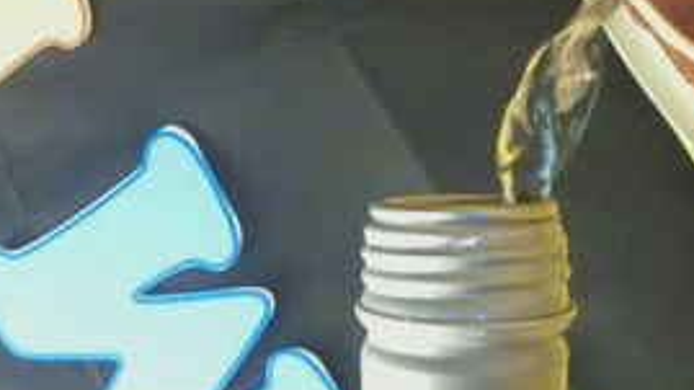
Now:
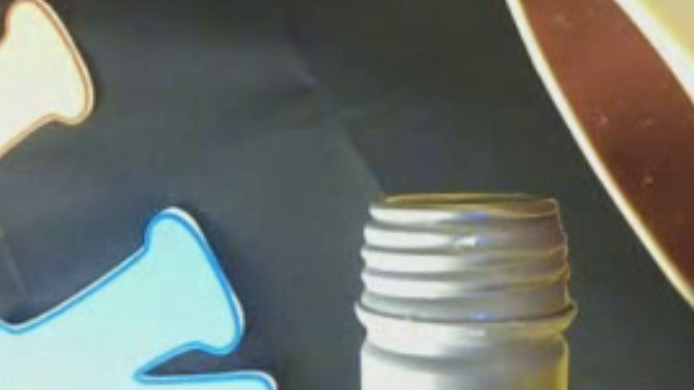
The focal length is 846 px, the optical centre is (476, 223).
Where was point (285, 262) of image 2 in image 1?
[282, 176]
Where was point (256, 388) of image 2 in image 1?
[255, 304]
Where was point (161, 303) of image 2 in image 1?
[158, 221]
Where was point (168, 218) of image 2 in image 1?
[166, 136]
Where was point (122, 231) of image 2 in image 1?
[120, 151]
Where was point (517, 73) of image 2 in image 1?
out of view
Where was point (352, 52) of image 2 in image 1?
out of view
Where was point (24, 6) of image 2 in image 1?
out of view
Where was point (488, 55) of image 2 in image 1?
out of view
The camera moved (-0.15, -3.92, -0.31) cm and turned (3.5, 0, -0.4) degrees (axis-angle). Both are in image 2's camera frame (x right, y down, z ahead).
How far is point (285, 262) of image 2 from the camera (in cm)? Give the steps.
Match in image 1: (282, 176)
Lens distortion: too large to triangulate
Estimated depth ≈ 67.1 cm
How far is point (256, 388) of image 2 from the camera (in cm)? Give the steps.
Match in image 1: (255, 304)
Lens distortion: too large to triangulate
Estimated depth ≈ 65.8 cm
